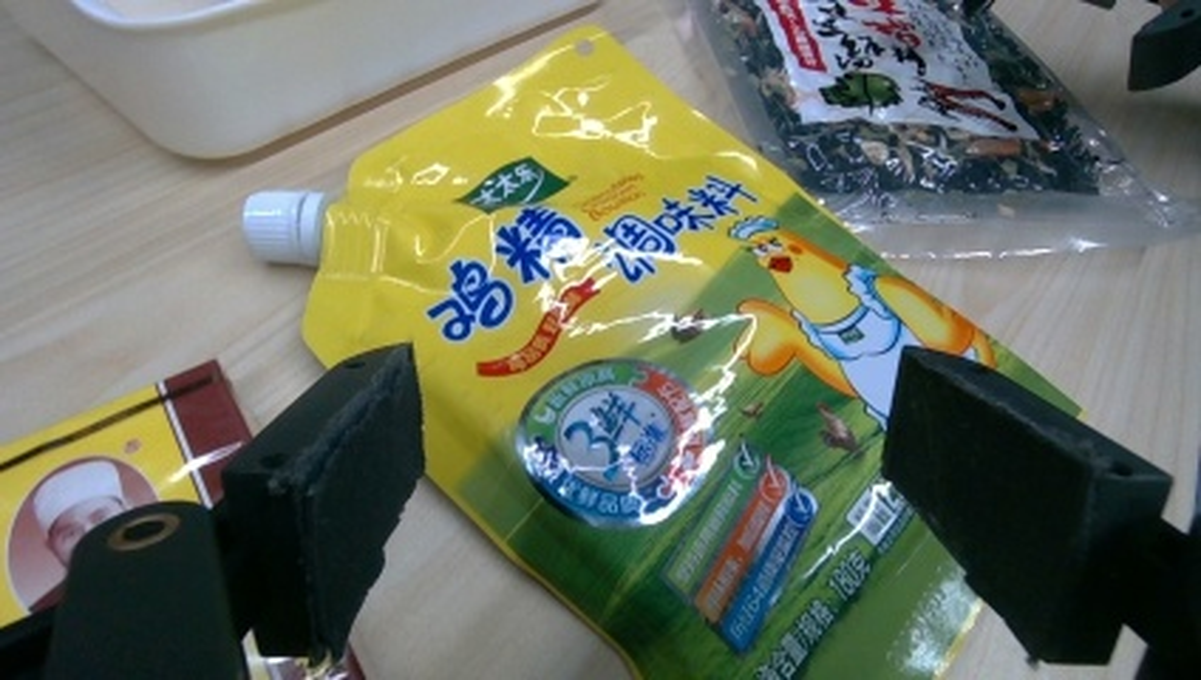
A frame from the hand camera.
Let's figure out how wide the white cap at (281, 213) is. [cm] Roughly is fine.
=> About 2 cm, judging by the image.
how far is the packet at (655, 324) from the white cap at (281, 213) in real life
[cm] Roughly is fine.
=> The distance is about 11 cm.
